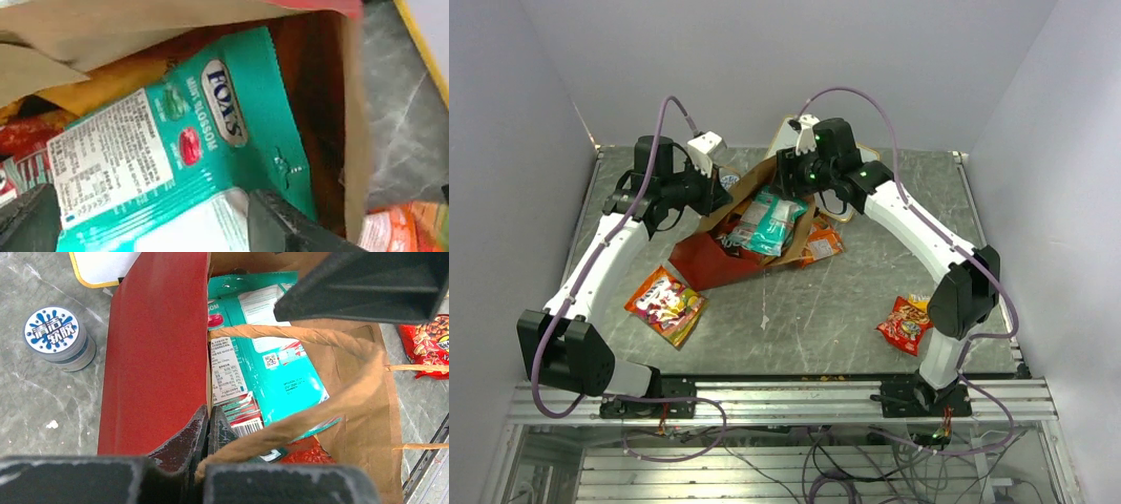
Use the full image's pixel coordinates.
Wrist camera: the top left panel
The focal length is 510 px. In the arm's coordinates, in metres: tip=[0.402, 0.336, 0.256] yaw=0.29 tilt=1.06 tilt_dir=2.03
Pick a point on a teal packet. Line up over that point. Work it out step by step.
Teal packet: pixel (163, 200)
Where the gripper would land: (209, 197)
Offset right in the picture ≈ -0.022 m
Offset up in the picture ≈ -0.001 m
Picture right, in the arm's axes = (cos(yaw), sin(yaw)) = (cos(0.29), sin(0.29)) = (0.958, 0.286)
Picture up, in the arm's axes = (-sin(yaw), cos(yaw)) = (-0.286, 0.958)
Move = offset right × picture right + offset up × picture up = -0.022 × (0.958, 0.286) + (-0.001) × (-0.286, 0.958) = (-0.021, -0.007) m
Goal = tip + move = (0.402, 0.336) + (-0.021, -0.007) = (0.381, 0.329) m
Length of the move = √((-0.021)² + (-0.007)²) = 0.022 m
Lined up already (within 0.02 m)? 0.022 ≥ 0.02, so no
